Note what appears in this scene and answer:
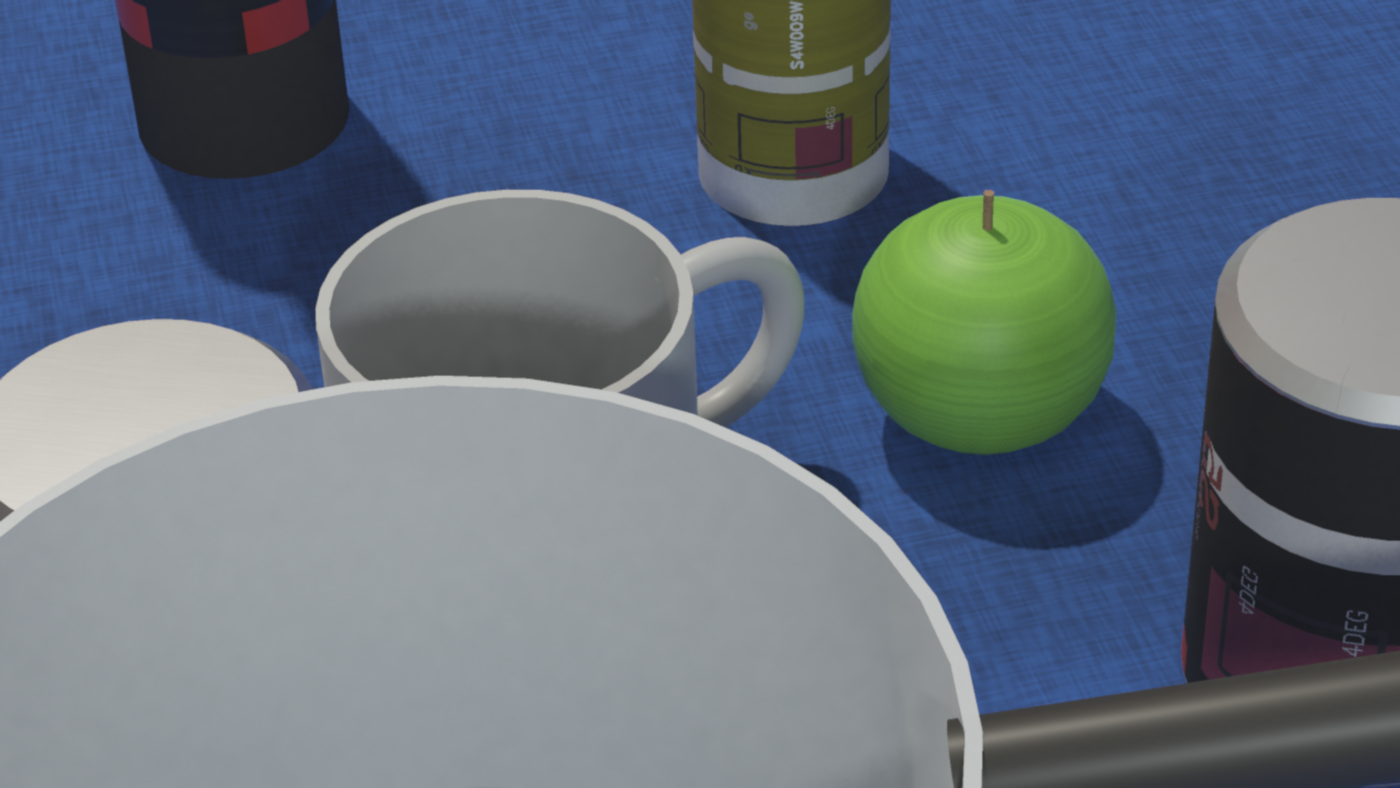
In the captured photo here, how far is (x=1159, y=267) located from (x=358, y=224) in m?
0.216

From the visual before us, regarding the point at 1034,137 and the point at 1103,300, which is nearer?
the point at 1103,300

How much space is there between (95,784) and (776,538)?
0.490 ft

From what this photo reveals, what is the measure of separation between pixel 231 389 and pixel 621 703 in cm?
14.2

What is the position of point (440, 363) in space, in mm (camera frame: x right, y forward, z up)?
(-62, 752, 7)

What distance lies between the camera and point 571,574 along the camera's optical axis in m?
0.639

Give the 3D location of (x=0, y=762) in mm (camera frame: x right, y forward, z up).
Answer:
(-135, 604, -71)

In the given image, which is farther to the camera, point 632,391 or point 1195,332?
point 1195,332

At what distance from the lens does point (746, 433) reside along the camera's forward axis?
0.777m

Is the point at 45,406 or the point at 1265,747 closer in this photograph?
the point at 1265,747

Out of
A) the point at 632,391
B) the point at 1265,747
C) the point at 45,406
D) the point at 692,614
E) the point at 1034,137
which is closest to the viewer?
the point at 1265,747

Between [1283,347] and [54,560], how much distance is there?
0.802 ft

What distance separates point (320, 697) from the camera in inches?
25.91

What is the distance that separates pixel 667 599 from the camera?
0.634 m

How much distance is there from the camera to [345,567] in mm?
639

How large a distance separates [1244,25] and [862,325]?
221 mm

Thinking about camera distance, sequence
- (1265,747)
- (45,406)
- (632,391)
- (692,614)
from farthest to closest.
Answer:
(45,406) → (632,391) → (692,614) → (1265,747)

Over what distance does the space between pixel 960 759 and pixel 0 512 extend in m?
0.272

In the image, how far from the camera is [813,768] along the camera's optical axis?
0.632 m

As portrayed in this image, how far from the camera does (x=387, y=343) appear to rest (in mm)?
736

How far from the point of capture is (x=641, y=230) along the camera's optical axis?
0.716m

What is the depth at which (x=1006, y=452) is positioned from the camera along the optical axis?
758mm

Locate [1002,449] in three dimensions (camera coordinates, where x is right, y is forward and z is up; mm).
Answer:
(73, 750, -13)
